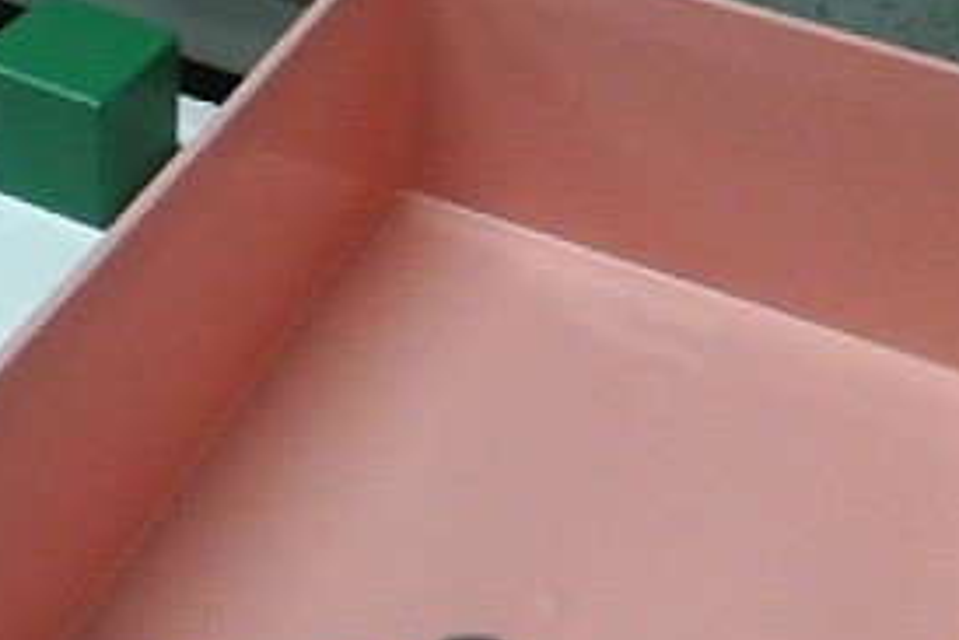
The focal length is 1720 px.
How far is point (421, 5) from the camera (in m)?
0.531
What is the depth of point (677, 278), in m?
0.559
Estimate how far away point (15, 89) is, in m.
0.533
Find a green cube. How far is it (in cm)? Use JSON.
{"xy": [78, 82], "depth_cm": 53.1}
